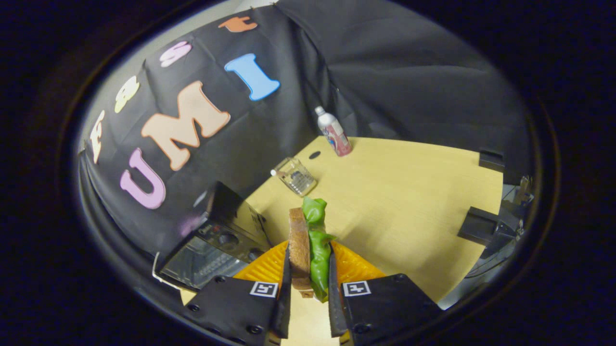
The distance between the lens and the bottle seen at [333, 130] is 44 cm.
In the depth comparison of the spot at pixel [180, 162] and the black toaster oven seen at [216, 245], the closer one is the black toaster oven seen at [216, 245].
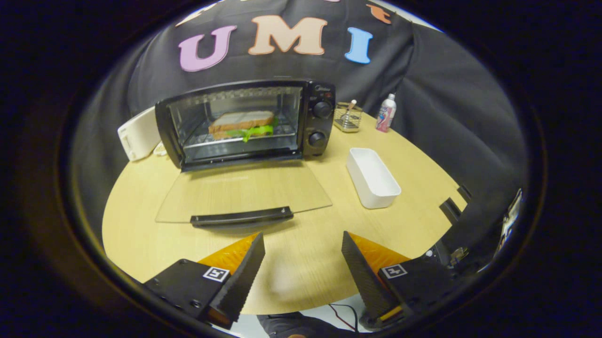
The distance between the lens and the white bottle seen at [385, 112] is 48 cm.
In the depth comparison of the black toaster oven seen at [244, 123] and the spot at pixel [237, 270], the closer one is the spot at pixel [237, 270].
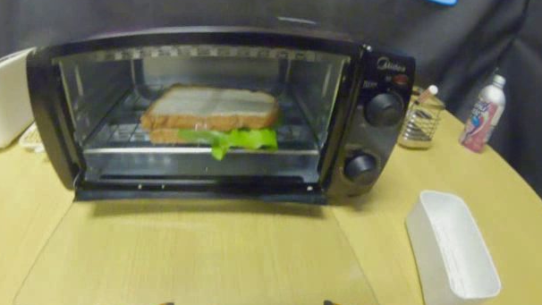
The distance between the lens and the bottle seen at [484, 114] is 46 cm.
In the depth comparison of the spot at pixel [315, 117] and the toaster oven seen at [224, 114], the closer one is the toaster oven seen at [224, 114].
